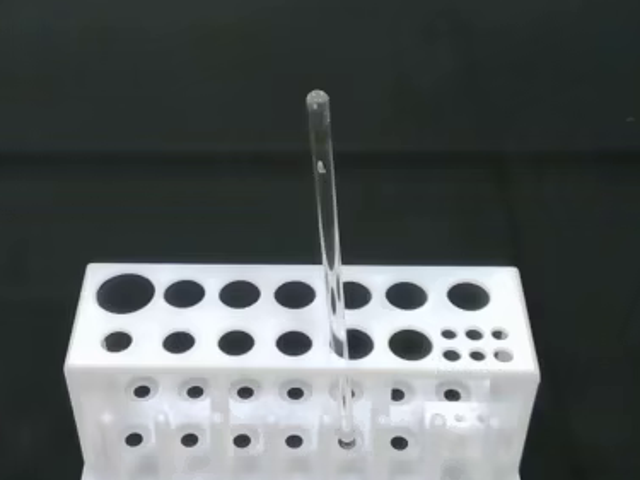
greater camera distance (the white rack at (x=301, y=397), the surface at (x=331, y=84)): surface at (x=331, y=84)
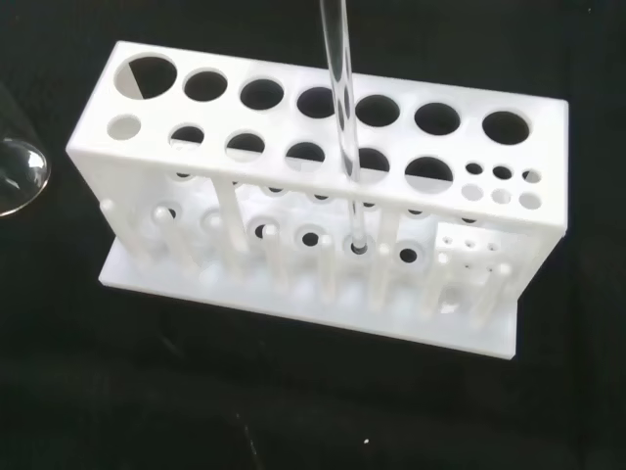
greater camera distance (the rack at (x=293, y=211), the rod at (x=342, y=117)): rack
